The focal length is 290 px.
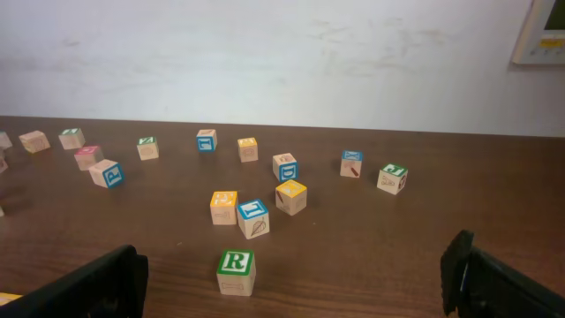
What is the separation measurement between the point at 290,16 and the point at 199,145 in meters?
0.290

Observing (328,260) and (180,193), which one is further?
(180,193)

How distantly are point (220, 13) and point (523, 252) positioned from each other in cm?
58.3

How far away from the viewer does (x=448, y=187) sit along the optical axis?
0.422 metres

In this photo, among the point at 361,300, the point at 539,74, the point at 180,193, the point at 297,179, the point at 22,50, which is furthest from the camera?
the point at 22,50

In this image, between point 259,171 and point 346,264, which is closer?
point 346,264

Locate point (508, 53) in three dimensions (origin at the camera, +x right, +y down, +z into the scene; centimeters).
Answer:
(40.7, -18.7, 50.5)

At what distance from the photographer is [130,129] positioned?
2.068 feet

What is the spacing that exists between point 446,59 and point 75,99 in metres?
0.804

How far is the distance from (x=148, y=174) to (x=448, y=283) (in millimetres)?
465

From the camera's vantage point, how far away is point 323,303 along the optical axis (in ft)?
0.874

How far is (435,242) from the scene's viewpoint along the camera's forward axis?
329 mm

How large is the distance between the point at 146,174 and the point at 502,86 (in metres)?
0.661

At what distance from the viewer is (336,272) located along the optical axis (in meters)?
0.296

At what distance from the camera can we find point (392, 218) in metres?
0.366

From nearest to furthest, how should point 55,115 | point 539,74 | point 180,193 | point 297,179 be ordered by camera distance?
point 180,193 → point 297,179 → point 539,74 → point 55,115

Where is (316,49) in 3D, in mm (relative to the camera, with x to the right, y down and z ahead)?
(70, -208, 548)

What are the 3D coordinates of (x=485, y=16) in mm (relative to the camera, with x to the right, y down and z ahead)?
(351, -242, 483)

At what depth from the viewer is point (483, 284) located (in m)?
0.073

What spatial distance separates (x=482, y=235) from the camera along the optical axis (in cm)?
33.7

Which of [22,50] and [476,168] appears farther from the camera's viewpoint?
[22,50]

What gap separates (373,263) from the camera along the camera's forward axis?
0.305 meters

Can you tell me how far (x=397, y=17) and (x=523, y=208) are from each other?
0.359 metres
